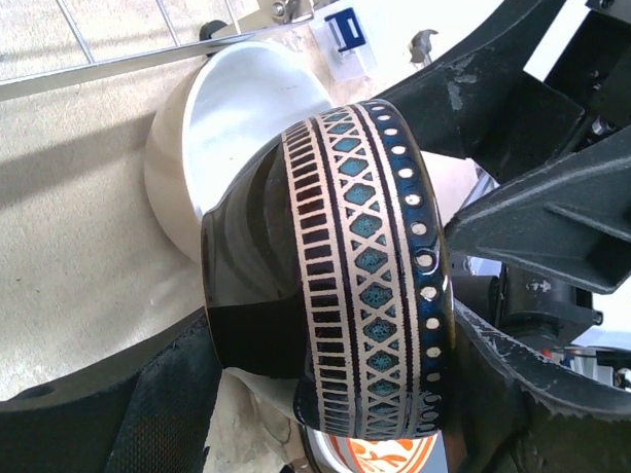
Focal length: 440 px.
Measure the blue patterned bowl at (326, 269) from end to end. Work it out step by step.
Real size ≈ 8.6 cm
Opposite edges: (309, 120), (343, 436)
Size in the image = √((343 - 309)² + (436 - 120)²) = 318 px
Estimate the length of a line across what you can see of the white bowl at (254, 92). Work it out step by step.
Real size ≈ 9.9 cm
Opposite edges: (154, 214), (292, 53)
Size in the image = √((292 - 154)² + (214 - 53)²) = 212 px
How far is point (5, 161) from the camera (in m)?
0.164
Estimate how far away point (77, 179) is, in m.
0.185
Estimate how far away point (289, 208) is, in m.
0.108
